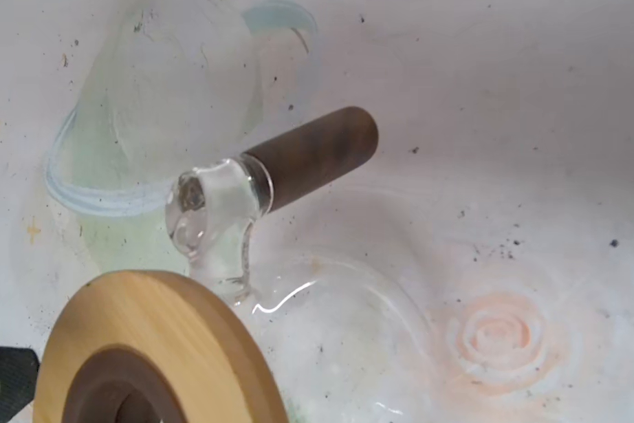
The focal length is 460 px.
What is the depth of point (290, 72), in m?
0.24
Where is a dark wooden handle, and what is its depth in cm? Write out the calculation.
Position in the image: (330, 146)
Endpoints: (303, 124), (329, 181)
Apparent size = sqrt((329 - 303)^2 + (181 - 124)^2) = 63 px
True size ≈ 2.1 cm
Depth = focal length * true size / apparent size = 460 * 2.1 / 63 = 15.3 cm
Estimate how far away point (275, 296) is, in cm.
24.5
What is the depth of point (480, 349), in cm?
18.3
